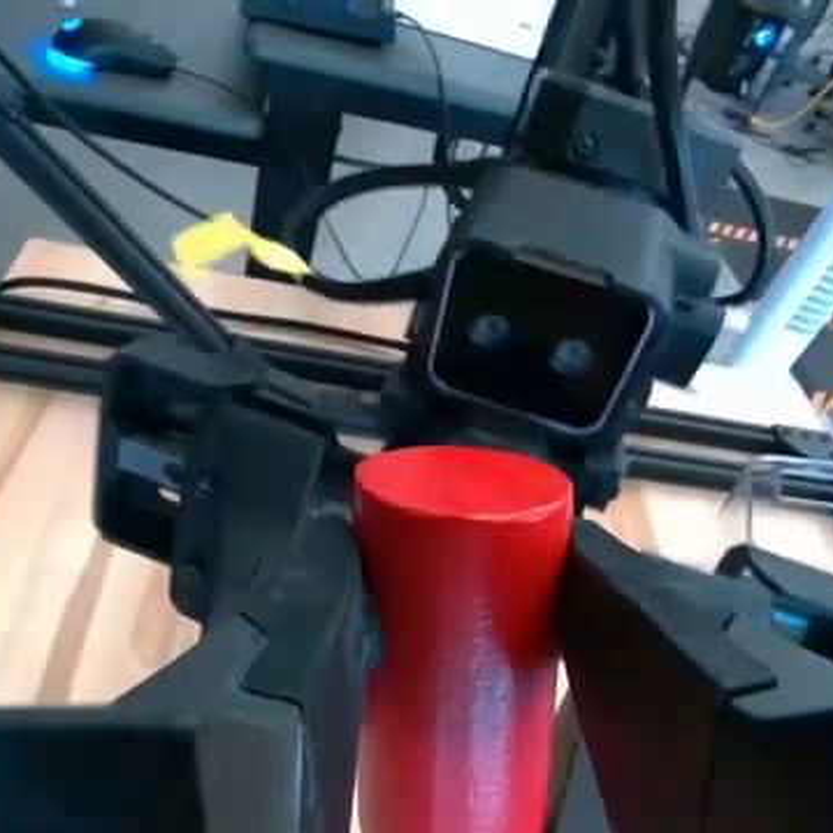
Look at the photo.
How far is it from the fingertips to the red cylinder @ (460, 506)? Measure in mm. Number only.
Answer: 21
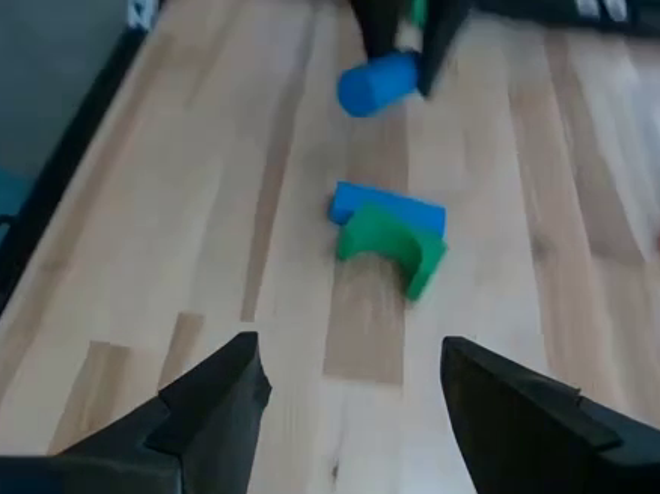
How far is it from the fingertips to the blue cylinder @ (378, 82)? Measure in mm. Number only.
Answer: 217
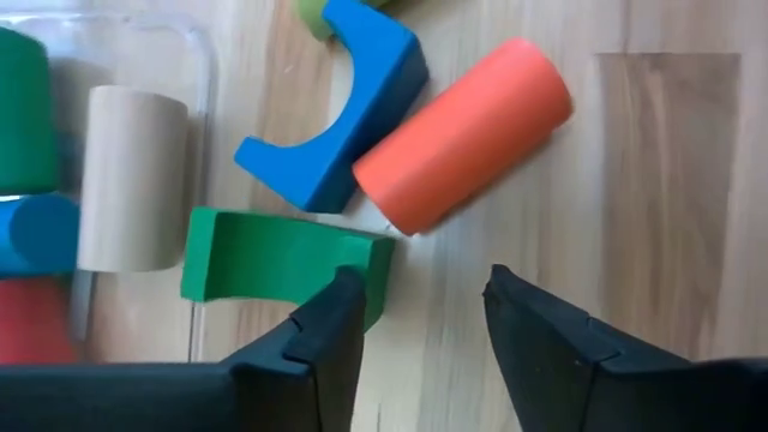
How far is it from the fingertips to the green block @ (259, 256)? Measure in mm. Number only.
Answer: 50
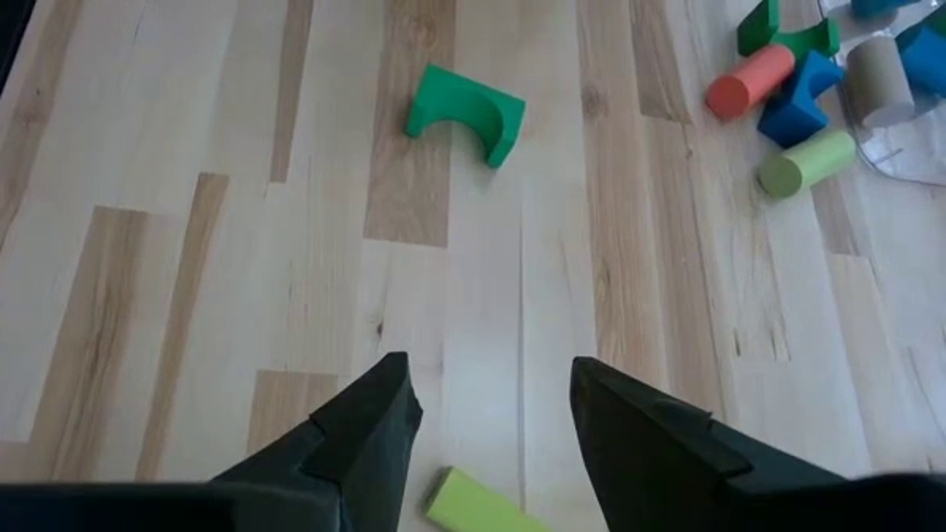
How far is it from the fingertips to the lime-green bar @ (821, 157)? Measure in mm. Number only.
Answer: 342
